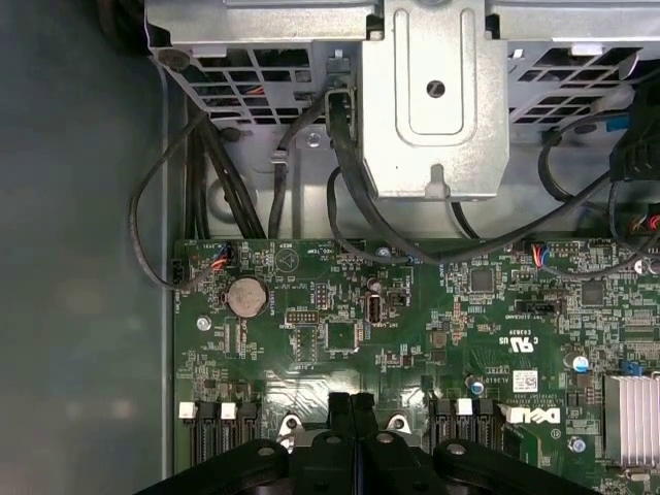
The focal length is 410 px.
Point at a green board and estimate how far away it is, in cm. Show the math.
Location: (493, 322)
Edges: (173, 349), (623, 372)
Size in pixels = √((623 - 173)² + (372 - 349)²) = 451 px
Real size ≈ 23.6 cm
Distance = focal length · real size / size in pixels = 410 · 23.6 / 451 = 21.5 cm
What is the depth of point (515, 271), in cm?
21.4
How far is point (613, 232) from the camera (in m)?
0.20
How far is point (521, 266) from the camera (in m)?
0.21
